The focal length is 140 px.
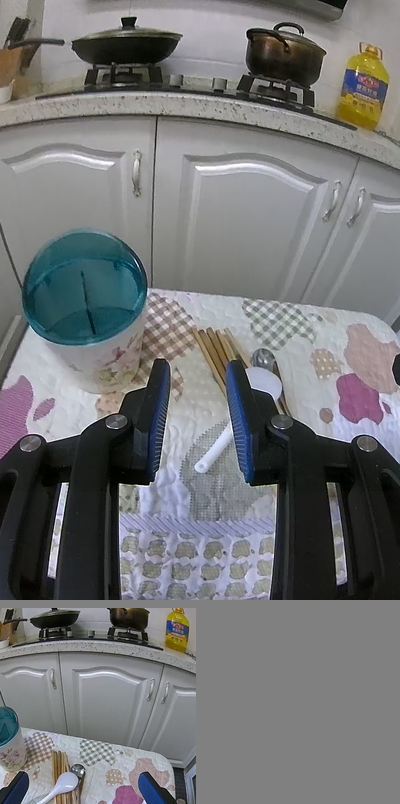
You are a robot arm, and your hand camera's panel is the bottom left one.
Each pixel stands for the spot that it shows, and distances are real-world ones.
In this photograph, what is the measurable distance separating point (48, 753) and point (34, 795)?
13.4 centimetres

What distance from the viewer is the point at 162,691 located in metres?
0.569

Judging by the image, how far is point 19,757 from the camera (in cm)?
28.7

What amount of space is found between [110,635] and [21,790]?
0.845m

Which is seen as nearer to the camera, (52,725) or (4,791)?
(4,791)

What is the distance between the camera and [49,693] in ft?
2.232

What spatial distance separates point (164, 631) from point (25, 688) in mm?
1025

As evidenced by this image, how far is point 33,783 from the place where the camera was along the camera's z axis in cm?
27.2

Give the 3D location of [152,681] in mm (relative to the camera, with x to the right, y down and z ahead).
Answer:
(235, -114, 551)

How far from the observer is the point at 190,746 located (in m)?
0.697

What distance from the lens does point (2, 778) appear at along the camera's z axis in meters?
0.263

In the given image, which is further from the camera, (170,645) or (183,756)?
(170,645)

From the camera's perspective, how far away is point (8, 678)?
0.661 meters

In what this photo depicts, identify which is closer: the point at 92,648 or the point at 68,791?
the point at 68,791

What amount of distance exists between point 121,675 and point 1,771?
56.3 cm

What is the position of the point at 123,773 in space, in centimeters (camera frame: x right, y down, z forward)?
(6.9, 17.0, 31.7)

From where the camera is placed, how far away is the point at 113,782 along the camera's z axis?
0.296 m

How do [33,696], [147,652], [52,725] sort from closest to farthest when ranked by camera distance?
[147,652] < [33,696] < [52,725]

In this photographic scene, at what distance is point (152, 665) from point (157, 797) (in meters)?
0.537

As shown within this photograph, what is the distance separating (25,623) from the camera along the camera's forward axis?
96.6cm

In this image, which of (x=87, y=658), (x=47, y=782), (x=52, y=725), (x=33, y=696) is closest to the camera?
(x=47, y=782)

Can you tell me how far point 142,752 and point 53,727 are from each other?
601mm

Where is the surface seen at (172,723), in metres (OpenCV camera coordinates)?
(0.398, 0.072, 0.644)
